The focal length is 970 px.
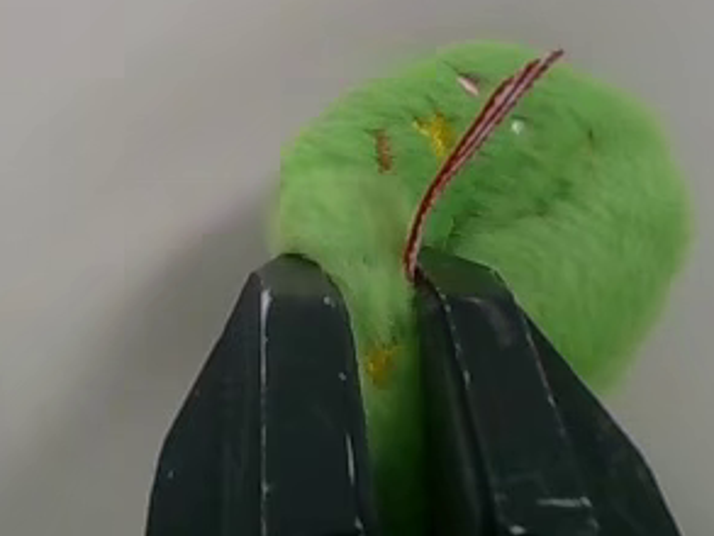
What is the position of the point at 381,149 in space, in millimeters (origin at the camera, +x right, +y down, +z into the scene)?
(3, -13, 107)

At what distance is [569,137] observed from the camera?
0.369ft

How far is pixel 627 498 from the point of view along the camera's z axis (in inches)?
2.70

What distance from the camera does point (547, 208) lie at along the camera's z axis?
0.110 metres

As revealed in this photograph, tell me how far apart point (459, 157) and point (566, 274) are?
17 millimetres

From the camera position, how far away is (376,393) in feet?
0.274

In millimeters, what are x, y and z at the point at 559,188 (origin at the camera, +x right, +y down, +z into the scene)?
(23, -9, 111)

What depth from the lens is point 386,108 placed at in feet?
0.363

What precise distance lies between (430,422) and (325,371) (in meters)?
0.011

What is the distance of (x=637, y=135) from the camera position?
0.114 metres

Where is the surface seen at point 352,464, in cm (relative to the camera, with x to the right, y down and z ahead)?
(0.0, 1.3, 6.7)

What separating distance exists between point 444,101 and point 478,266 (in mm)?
24

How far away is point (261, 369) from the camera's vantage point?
73 millimetres

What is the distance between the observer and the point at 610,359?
0.115 meters

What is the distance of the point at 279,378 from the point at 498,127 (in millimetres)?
51

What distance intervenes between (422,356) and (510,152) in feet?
0.116

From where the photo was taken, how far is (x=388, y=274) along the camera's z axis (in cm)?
9.5
